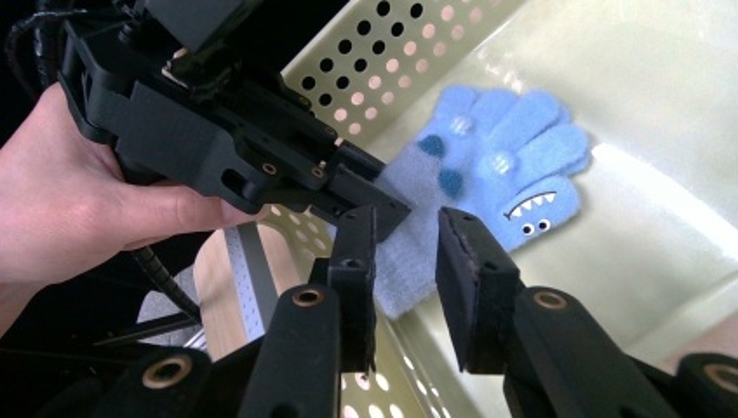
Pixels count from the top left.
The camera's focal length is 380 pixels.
[request] Does the camera see the point at (655, 213) at a greater distance than the point at (416, 314)?
A. Yes
B. No
[reply] B.
[request] quick check: the point at (124, 87) or the point at (241, 60) closer to cam?
A. the point at (124, 87)
B. the point at (241, 60)
[reply] A.
[request] Estimate depth: the point at (648, 157).
A. 6.7 in
B. 3.0 in
C. 4.5 in
D. 10.0 in
[reply] A.
[request] Estimate depth: the point at (241, 190).
A. 3.4 in
B. 9.0 in
C. 2.1 in
D. 5.5 in
[reply] D.
[request] Depth of the point at (178, 23) from the viewer?
A. 4.7 in
B. 2.8 in
[reply] A.
